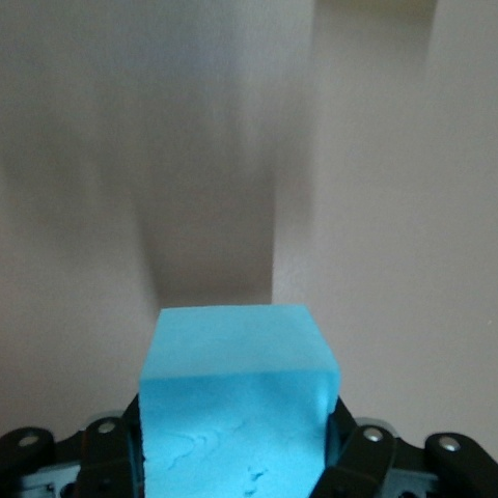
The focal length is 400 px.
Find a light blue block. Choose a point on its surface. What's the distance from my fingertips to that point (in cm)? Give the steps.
Where the fingertips would meet: pixel (241, 405), depth: about 16.4 cm
Light blue block: pixel (239, 386), depth: about 11.6 cm
Forward = object depth - fingertip depth = 11.6 - 16.4 = -4.8 cm
Right of the fingertips: about 0.2 cm
Down from the fingertips: about -2.4 cm
Total distance = sqrt(forward^2 + right^2 + down^2) = sqrt((-4.8)^2 + 0.2^2 + (-2.4)^2) = 5.4 cm
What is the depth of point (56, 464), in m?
0.105
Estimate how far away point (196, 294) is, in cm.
22.0
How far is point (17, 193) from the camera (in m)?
0.193
